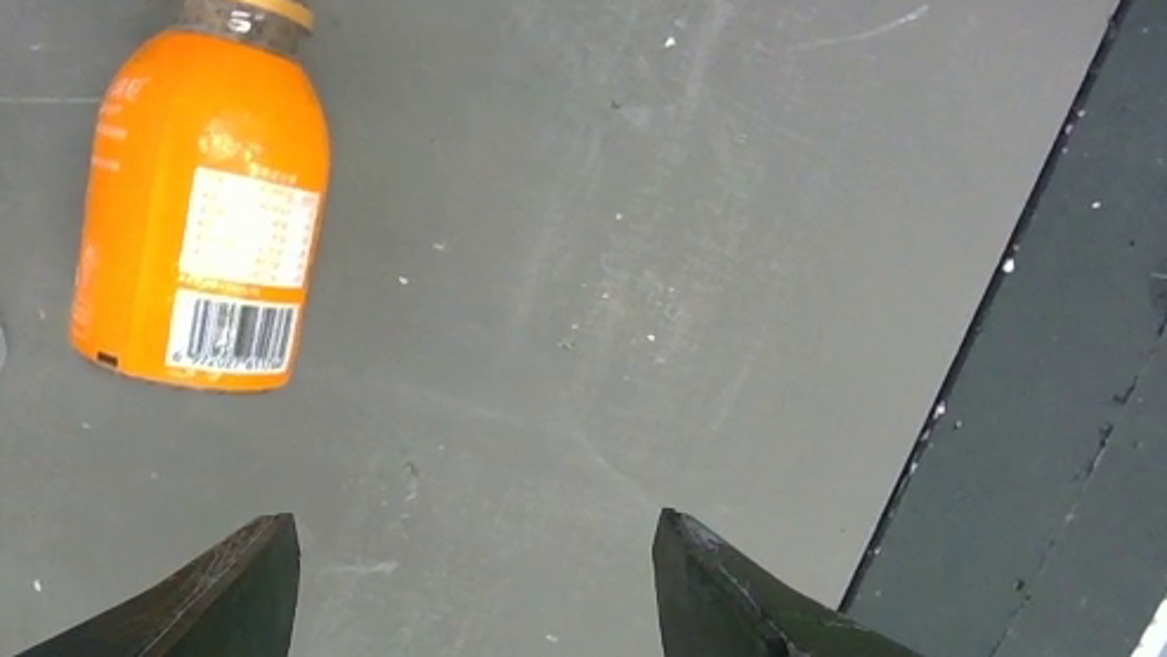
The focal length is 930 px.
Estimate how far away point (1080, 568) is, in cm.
34.3
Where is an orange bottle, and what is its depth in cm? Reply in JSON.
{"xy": [209, 157], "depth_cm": 22.7}
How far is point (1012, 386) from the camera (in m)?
0.32
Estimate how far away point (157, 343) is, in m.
0.24
